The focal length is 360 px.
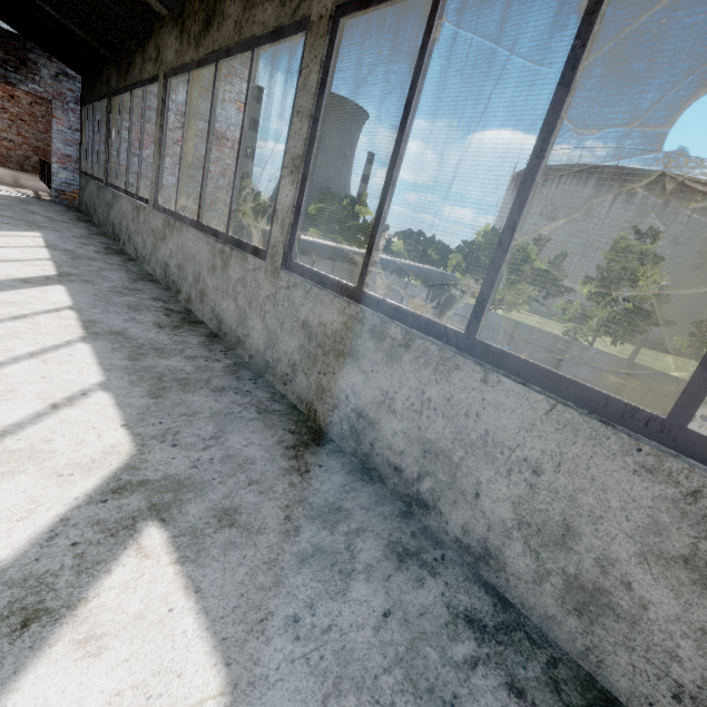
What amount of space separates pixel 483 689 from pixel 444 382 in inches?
40.1

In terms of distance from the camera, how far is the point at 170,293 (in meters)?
4.11

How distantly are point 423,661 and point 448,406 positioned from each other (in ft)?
2.89

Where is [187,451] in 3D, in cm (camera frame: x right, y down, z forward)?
(-80, 47, 171)

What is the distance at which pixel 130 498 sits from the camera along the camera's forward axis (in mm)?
1382

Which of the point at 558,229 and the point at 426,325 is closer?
the point at 426,325

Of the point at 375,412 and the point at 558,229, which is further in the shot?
the point at 558,229

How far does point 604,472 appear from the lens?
45.7 inches

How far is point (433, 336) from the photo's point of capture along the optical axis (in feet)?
5.39

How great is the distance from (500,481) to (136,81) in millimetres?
6665

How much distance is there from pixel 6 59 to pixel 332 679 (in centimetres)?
1199

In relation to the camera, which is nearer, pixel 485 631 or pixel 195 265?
pixel 485 631

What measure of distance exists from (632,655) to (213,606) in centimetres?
132

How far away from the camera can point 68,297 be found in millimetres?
3154

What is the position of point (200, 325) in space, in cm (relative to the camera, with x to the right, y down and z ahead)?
(-144, -26, 337)

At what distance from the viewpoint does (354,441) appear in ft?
6.58

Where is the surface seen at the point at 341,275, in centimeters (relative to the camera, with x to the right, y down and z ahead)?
(-109, -693, 3170)

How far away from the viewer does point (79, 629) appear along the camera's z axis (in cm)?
96

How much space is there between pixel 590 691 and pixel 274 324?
2.35m

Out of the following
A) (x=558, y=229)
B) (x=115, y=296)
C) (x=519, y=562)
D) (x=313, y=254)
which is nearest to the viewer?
(x=519, y=562)

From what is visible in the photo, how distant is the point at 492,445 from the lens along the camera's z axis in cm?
143

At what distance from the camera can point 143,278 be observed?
4.37 metres

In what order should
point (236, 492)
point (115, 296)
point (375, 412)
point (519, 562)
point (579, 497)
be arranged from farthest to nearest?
point (115, 296)
point (375, 412)
point (236, 492)
point (519, 562)
point (579, 497)
